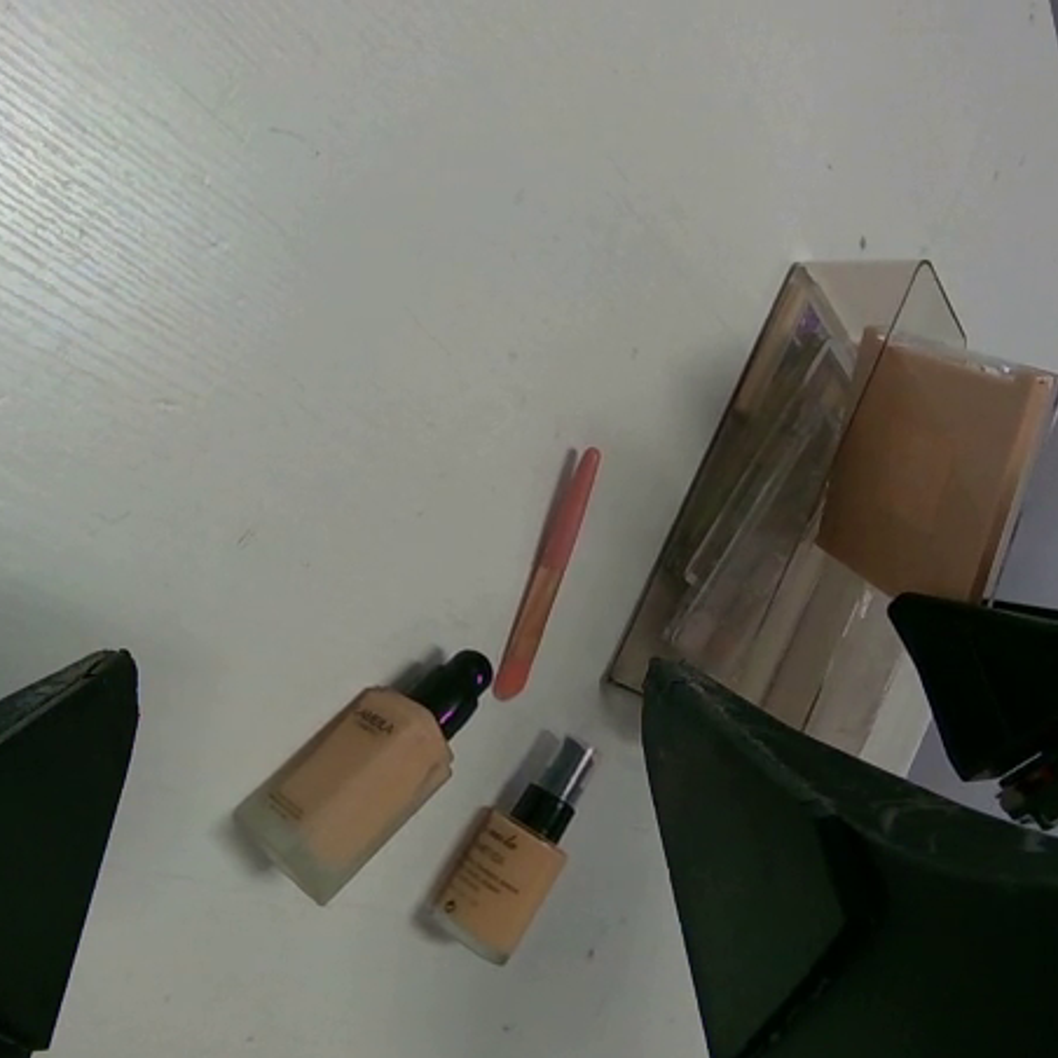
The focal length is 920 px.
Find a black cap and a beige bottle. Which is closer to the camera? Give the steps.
Black cap: pixel (448, 691), depth ≈ 32.8 cm
Beige bottle: pixel (495, 890), depth ≈ 36.6 cm
Comparison: 32.8 < 36.6
Closer to the camera: black cap
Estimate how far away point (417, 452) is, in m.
0.318
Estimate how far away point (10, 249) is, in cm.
22.0
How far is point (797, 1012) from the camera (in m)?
0.087
